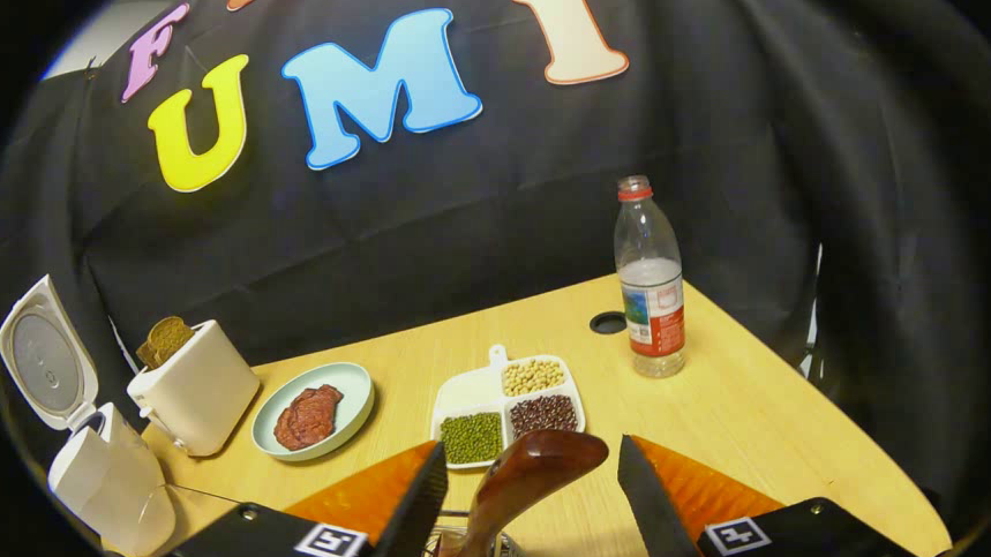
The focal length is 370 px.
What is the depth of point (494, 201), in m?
0.659
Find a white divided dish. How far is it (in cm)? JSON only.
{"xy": [472, 394], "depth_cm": 39.4}
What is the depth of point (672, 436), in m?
0.281
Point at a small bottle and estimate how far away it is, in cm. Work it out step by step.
Location: (646, 250)
Edges: (619, 281), (681, 270)
Apparent size = √((681 − 619)² + (281 − 270)²) = 63 px
True size ≈ 5.7 cm
Distance = focal length × true size ÷ apparent size = 370 × 5.7 ÷ 63 = 33.5 cm
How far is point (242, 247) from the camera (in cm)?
62.5
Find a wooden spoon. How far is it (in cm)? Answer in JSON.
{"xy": [549, 458], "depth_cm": 9.6}
